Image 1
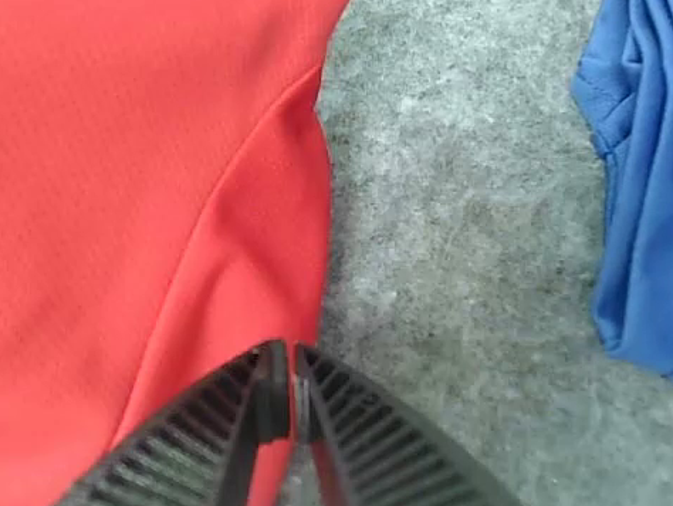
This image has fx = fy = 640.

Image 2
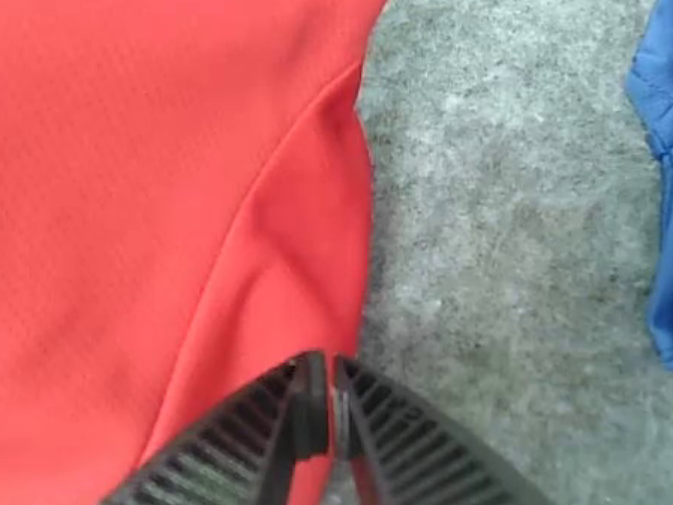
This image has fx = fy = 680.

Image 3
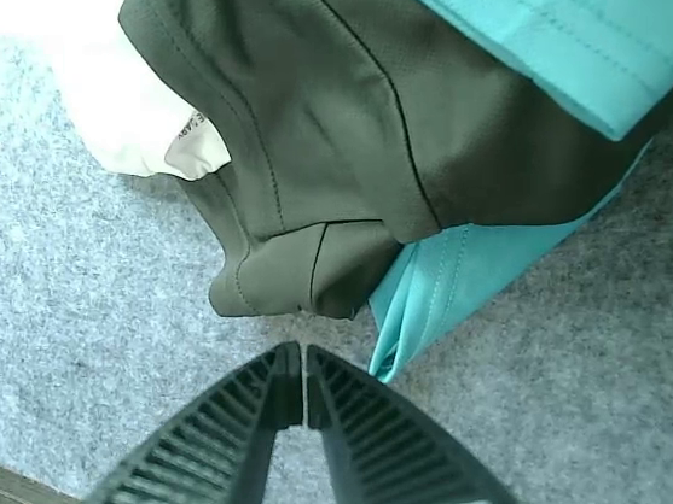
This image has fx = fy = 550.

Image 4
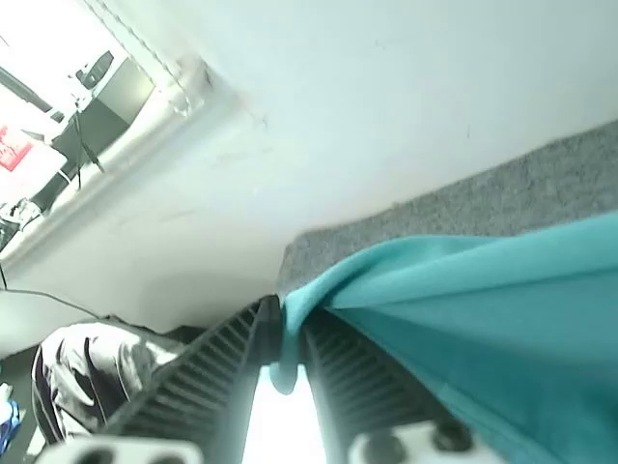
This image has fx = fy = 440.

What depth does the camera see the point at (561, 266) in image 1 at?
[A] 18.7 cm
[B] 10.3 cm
A
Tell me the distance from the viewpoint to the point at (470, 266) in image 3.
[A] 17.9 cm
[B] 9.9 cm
A
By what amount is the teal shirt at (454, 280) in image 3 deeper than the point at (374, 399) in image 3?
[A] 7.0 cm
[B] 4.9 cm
A
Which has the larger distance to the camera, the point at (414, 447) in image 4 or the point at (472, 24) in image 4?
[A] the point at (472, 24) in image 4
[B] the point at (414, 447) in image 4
A
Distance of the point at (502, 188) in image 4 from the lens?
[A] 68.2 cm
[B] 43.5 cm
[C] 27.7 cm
B
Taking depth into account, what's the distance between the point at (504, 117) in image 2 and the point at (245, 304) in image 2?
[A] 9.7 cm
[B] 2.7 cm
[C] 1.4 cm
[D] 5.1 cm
A
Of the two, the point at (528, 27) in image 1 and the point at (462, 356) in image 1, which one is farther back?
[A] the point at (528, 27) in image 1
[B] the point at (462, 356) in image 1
A
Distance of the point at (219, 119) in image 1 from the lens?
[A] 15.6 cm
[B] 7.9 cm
A
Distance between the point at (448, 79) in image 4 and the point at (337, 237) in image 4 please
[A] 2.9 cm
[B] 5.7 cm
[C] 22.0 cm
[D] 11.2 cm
C
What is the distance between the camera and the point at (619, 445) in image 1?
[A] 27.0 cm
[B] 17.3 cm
B
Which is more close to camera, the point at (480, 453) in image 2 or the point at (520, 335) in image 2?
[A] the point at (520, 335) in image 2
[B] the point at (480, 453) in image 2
B
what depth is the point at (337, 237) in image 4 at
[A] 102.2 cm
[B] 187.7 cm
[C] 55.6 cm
C
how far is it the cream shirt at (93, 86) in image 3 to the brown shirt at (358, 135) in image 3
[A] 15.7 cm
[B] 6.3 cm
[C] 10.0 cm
C
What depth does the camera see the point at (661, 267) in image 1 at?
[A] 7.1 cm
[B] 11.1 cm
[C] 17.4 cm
C
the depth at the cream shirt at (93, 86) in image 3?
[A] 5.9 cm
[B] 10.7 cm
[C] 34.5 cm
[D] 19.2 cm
D
